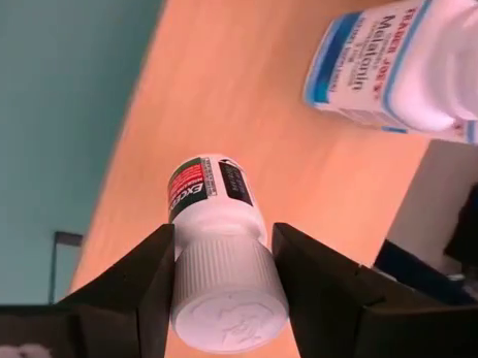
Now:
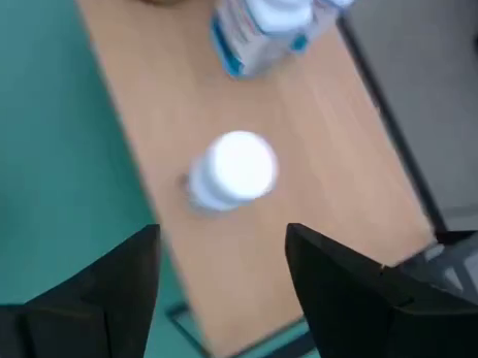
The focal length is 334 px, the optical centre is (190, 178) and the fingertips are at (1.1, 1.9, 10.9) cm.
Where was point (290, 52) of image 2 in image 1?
[379, 128]
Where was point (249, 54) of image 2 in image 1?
[345, 103]
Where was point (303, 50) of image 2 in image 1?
[388, 131]
